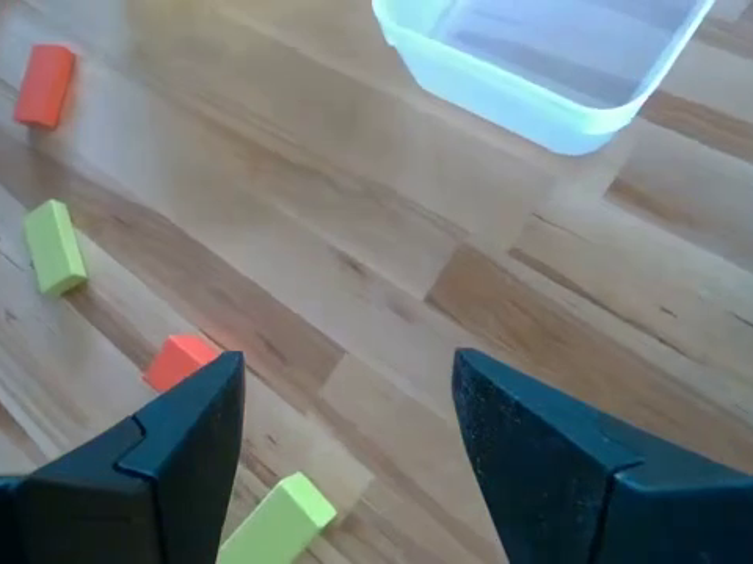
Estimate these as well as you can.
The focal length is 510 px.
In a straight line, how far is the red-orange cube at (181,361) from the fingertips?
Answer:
That's about 190 millimeters.
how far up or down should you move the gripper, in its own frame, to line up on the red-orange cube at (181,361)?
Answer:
You'd move 83 millimeters down.
